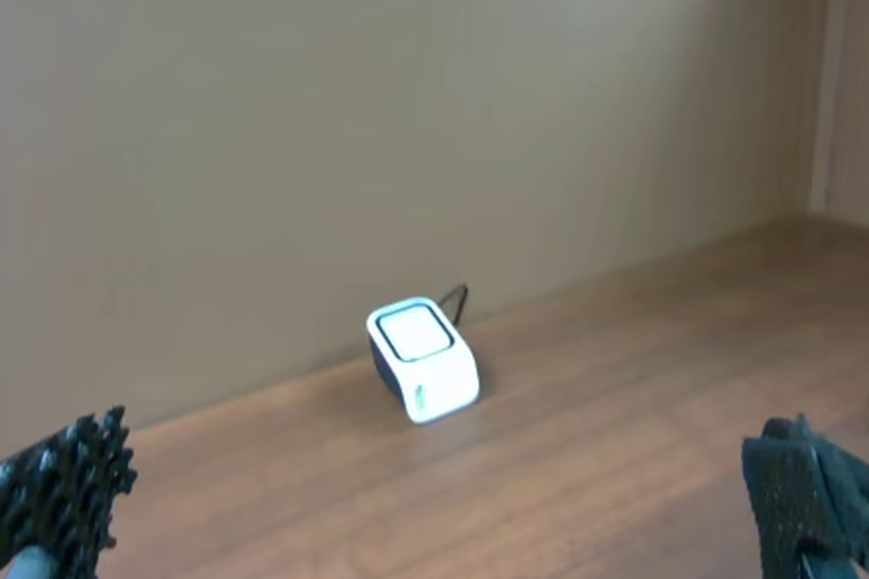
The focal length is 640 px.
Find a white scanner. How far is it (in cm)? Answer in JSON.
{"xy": [422, 357], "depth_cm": 69.9}
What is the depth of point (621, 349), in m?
0.782
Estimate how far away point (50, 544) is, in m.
0.082
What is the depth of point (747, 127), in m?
1.013
